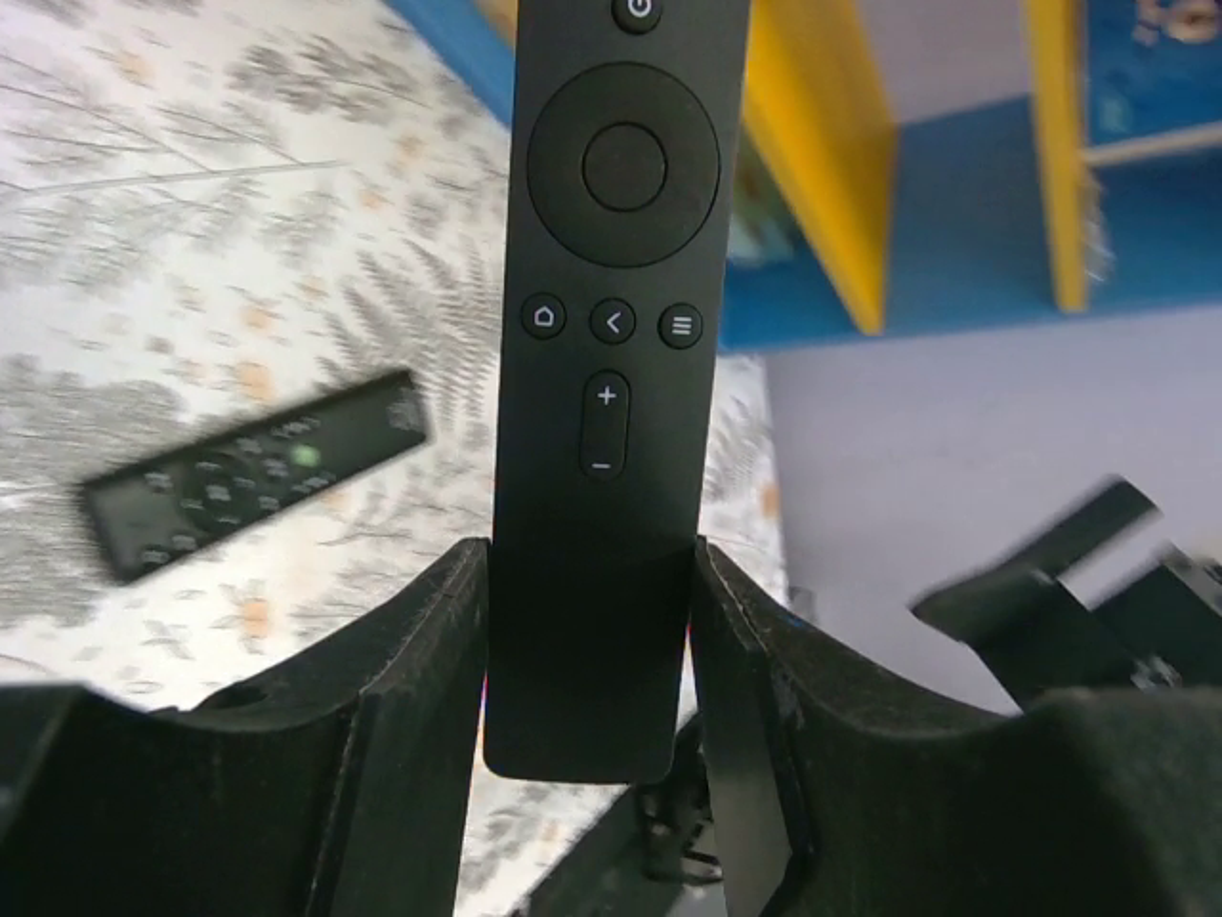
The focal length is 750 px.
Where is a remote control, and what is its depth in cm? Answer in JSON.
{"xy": [631, 85], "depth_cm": 11.7}
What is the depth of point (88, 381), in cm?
25.6
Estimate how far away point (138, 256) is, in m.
0.27
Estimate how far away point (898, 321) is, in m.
0.57
